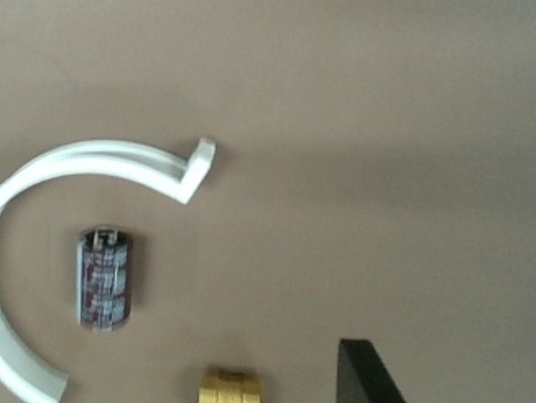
Operator: How do I get the white curved clip at 153,166 to the location of the dark cylindrical capacitor at 106,288? Answer in camera directions: left/right, up/down, forward/back. I need it in centimeters.
Robot: 2.5 cm left, 6.4 cm down, 1.1 cm forward
Operator: With an aperture of 4 cm, is the gripper too narrow for the dark cylindrical capacitor?
Robot: no
